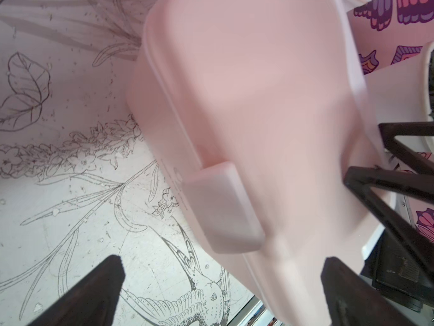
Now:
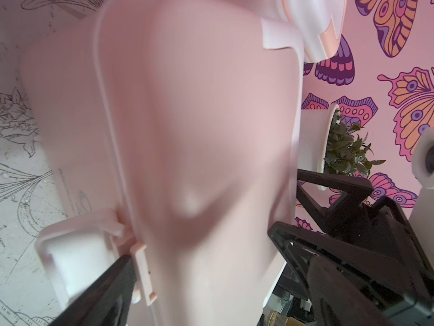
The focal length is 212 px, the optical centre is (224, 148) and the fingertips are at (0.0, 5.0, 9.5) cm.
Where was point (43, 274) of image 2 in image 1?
[140, 262]
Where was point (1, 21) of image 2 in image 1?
[83, 80]
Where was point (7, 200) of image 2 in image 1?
[106, 202]
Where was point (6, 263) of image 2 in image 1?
[113, 251]
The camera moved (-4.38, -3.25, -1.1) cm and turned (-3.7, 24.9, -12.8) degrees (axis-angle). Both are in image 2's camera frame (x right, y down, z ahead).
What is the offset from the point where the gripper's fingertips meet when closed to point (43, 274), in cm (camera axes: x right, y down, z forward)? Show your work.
Same point in image 1: (140, 262)
Lens distortion: small
With the camera's turn undone = (140, 262) rotated by (3.7, -24.9, 12.8) degrees = (-27, 243)
Disparity in x = -27 - 43 = -70 px
Pixels from centre = -27 - 224 = -251 px
Depth = (focal length × move right - pixels from centre × move ahead) / disparity = (212 × (-4.38) - (-251) × (-1.1)) / (-70) = (-928.56 - 276.1) / (-70) = -1204.66 / (-70) = 17.2 cm
Right of the camera ≈ -14.7 cm
Down from the camera ≈ 9.7 cm
Offset = (right, down, depth) - fingertips = (-14.7, 9.7, 17.2) - (0.0, 5.0, 9.5) = (-14.7, 4.7, 7.7) cm
If I closed now, would that point be between the fingertips? no
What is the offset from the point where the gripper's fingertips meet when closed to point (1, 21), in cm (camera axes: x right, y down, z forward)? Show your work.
Same point in image 1: (83, 80)
Lens distortion: small
With the camera's turn undone = (83, 80) rotated by (3.7, -24.9, 12.8) degrees = (-93, -42)
Disparity in x = -93 - 1 = -94 px
Pixels from centre = -93 - 224 = -317 px
Depth = (focal length × move right - pixels from centre × move ahead) / disparity = (212 × (-4.38) - (-317) × (-1.1)) / (-94) = (-928.56 - 348.7) / (-94) = -1277.26 / (-94) = 13.6 cm
Right of the camera ≈ -14.3 cm
Down from the camera ≈ -7.6 cm
Offset = (right, down, depth) - fingertips = (-14.3, -7.6, 13.6) - (0.0, 5.0, 9.5) = (-14.3, -12.6, 4.1) cm
If I closed now, would that point be between the fingertips? no
